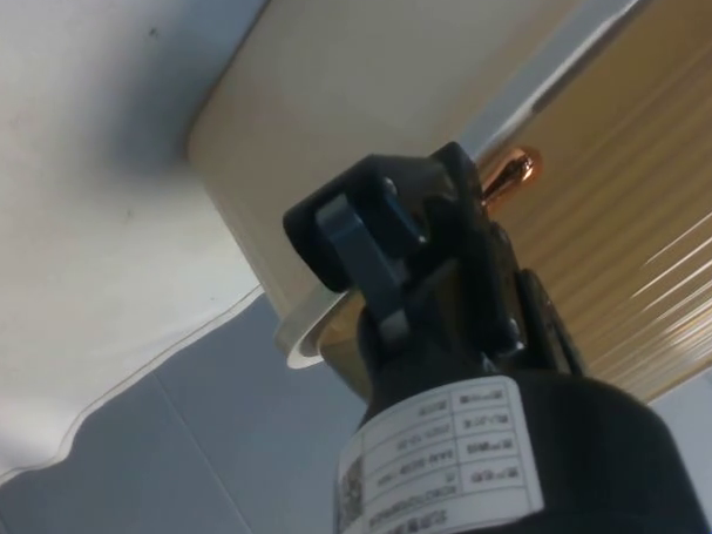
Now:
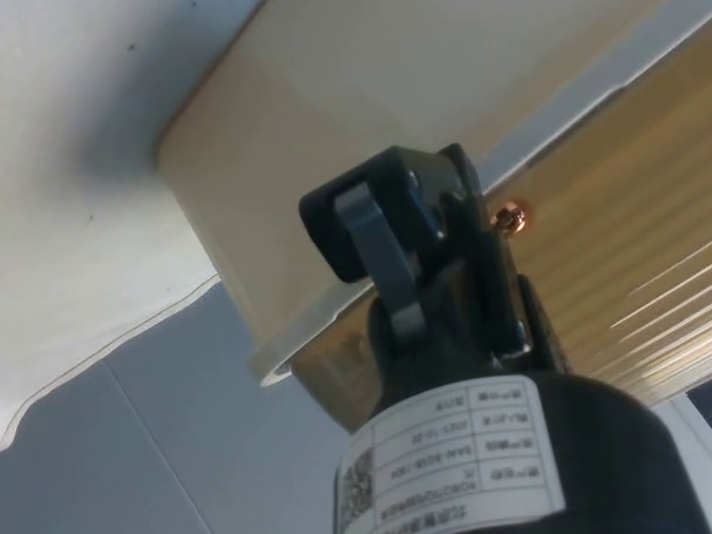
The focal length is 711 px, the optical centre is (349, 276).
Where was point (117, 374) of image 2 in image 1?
[182, 398]
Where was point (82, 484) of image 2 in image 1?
[149, 507]
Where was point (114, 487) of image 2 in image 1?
[180, 510]
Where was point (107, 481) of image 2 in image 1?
[173, 505]
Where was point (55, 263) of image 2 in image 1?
[96, 267]
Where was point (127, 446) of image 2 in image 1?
[192, 469]
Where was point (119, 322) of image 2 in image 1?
[166, 332]
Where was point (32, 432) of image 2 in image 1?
[101, 456]
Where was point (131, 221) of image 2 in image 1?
[168, 225]
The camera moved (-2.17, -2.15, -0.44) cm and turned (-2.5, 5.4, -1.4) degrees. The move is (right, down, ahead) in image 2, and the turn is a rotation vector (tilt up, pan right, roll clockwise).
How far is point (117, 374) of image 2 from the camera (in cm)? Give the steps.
In image 1: (182, 398)
Lens distortion: small
Without the rotation = (182, 398) rotated by (2.5, -5.4, 1.4) degrees = (108, 364)
Parallax in y = 364 − 374 = -10 px
Pixels from centre = 364 − 276 = 88 px
Depth = (focal length × move down − pixels from centre × move ahead) / parallax = (711 × (-2.15) − 88 × (-0.44)) / (-10) = (-1528.65 − (-38.72)) / (-10) = -1489.93 / (-10) = 149.0 cm
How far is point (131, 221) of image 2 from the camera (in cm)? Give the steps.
In image 1: (168, 225)
Lens distortion: small
Without the rotation = (168, 225) rotated by (2.5, -5.4, 1.4) degrees = (95, 186)
Parallax in x = 95 − 131 = -36 px
Pixels from centre = 95 − 349 = -254 px
Depth = (focal length × move right − pixels from centre × move ahead) / parallax = (711 × (-2.17) − (-254) × (-0.44)) / (-36) = (-1542.87 − 111.76) / (-36) = -1654.63 / (-36) = 46.0 cm
